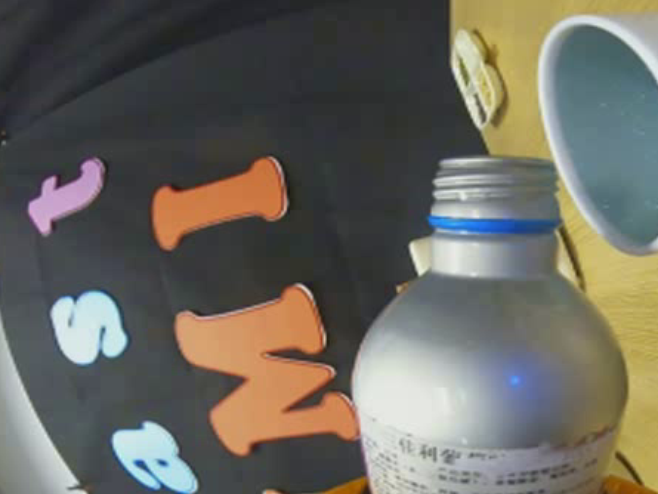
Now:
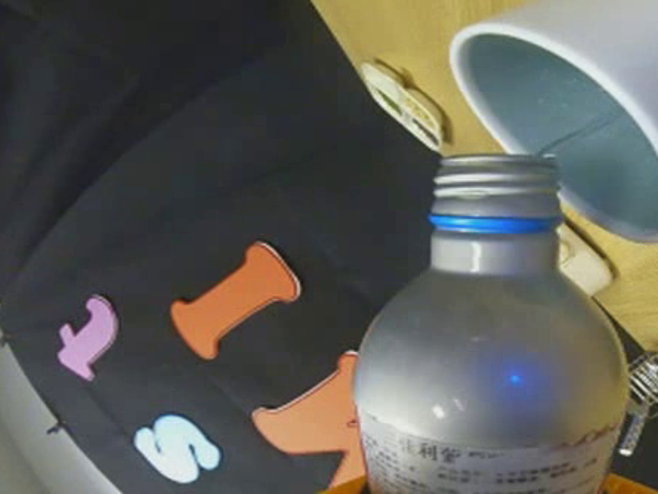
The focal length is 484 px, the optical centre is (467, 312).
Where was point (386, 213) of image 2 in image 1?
[398, 169]
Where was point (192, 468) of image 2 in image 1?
[93, 351]
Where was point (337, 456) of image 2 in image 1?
[236, 380]
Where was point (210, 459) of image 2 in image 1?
[114, 347]
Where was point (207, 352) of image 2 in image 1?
[168, 243]
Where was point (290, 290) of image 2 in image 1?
[275, 210]
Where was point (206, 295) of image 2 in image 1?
[195, 189]
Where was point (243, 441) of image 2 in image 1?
[155, 339]
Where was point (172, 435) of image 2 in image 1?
[90, 312]
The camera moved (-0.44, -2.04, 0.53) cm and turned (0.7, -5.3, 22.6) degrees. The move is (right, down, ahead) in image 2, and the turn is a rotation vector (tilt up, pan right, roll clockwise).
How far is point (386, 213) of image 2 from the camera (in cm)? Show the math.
In image 1: (398, 169)
Lens distortion: too large to triangulate
Estimated depth ≈ 82.5 cm
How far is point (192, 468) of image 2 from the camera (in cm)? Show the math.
In image 1: (93, 351)
Lens distortion: too large to triangulate
Estimated depth ≈ 90.8 cm
